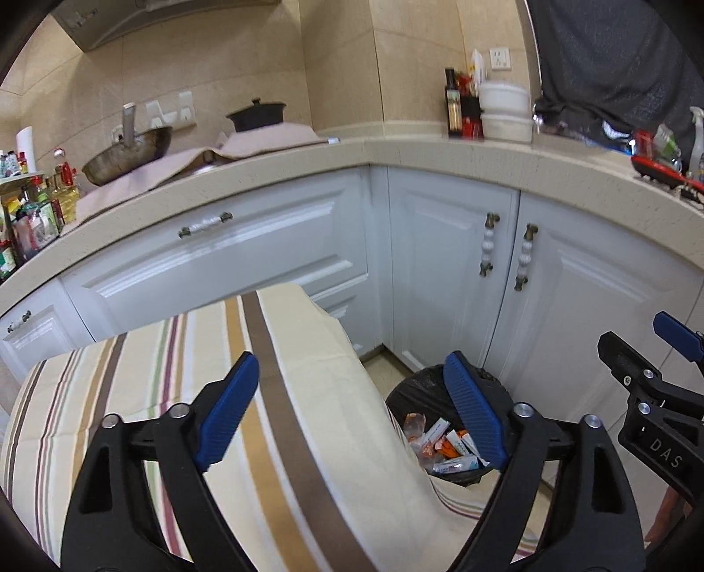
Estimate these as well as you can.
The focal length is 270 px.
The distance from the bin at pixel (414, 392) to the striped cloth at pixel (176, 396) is 445 millimeters.
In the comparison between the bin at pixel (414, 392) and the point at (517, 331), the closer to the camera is the point at (517, 331).
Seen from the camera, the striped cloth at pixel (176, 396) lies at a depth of 267 millimeters.
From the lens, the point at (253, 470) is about 195 millimeters away.
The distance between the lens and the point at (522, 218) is 368 millimeters.
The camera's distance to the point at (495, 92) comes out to 574 millimeters.
